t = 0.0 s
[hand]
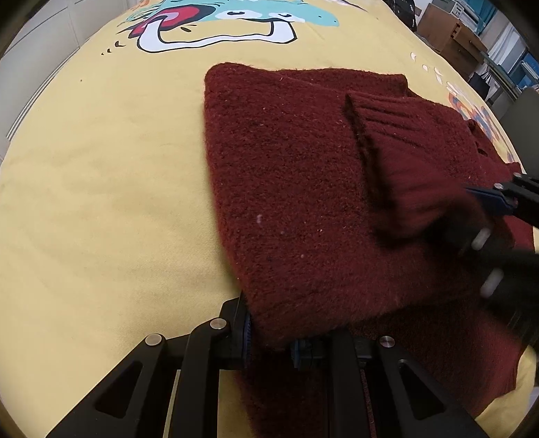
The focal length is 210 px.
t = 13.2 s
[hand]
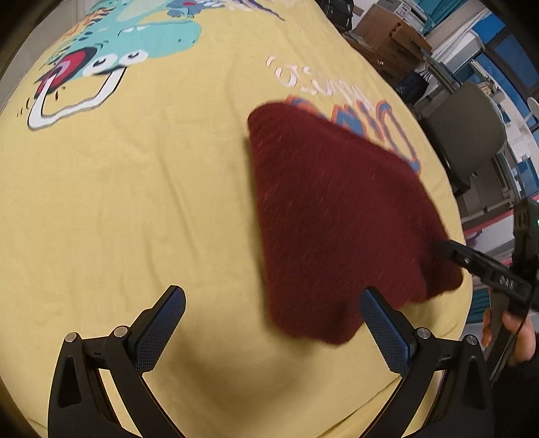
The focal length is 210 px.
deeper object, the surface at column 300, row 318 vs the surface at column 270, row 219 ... surface at column 270, row 219
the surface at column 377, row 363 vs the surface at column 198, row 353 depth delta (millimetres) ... 59
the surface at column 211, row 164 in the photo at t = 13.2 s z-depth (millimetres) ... 224
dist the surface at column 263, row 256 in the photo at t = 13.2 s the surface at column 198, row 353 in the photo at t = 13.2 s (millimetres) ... 118
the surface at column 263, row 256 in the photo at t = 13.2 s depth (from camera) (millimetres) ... 194
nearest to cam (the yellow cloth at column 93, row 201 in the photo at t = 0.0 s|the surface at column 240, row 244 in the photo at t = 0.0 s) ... surface at column 240, row 244 in the photo at t = 0.0 s
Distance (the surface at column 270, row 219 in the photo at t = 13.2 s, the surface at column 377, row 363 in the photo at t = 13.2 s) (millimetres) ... 256
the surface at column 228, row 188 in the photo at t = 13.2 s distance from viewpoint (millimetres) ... 222
